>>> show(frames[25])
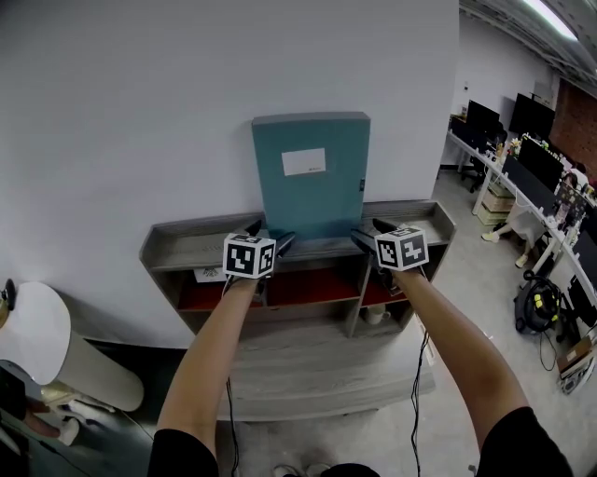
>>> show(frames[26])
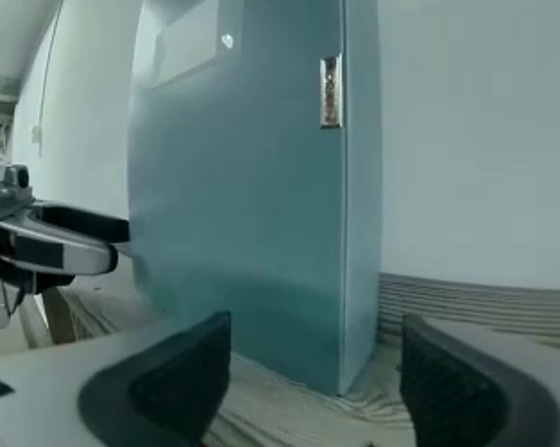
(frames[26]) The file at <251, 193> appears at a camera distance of 14.5 centimeters.
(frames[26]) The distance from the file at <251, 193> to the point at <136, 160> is 15.4 centimeters.
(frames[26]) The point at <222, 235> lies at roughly 17.7 centimeters from the camera.
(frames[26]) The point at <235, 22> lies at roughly 12.6 centimeters from the camera.
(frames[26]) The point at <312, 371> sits 15.0 centimeters from the camera.
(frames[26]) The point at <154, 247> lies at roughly 23.3 centimeters from the camera.
